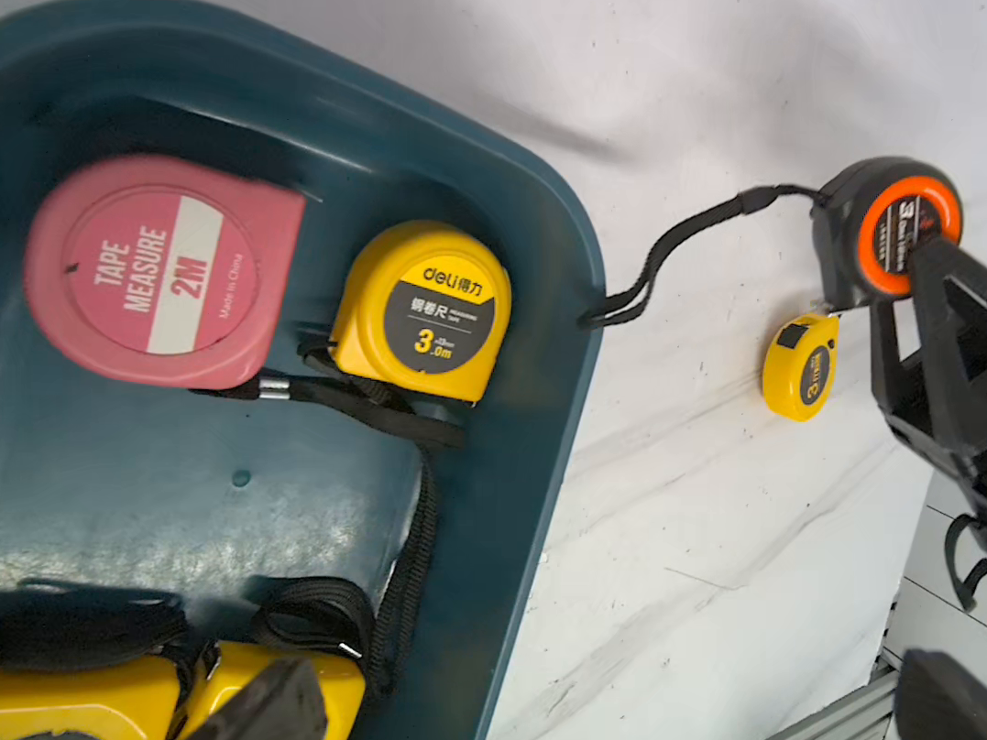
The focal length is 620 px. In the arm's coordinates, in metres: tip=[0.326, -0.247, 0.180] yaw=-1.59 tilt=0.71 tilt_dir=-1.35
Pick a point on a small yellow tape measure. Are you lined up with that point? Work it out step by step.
Small yellow tape measure: at (802, 349)
Where the gripper would land if it went straight down: (299, 380)
Error right in the picture ≈ 0.267 m
Error up in the picture ≈ -0.044 m (measured in the arm's xy plane; from this camera angle, the point appears above the landing spot)
Picture right, in the arm's axes = (cos(yaw), sin(yaw)) = (cos(-1.59), sin(-1.59)) = (-0.019, -1.000)
Picture up, in the arm's axes = (-sin(yaw), cos(yaw)) = (1.000, -0.019)
Move = error right * picture right + error up * picture up = 0.267 * (-0.019, -1.000) + (-0.044) * (1.000, -0.019) = (-0.049, -0.266) m
Goal = tip + move = (0.326, -0.247) + (-0.049, -0.266) = (0.277, -0.513) m
Distance to move = sqrt((-0.049)^2 + (-0.266)^2) = 0.270 m
Lined up (within 0.02 m)? 0.270 >= 0.02, so no
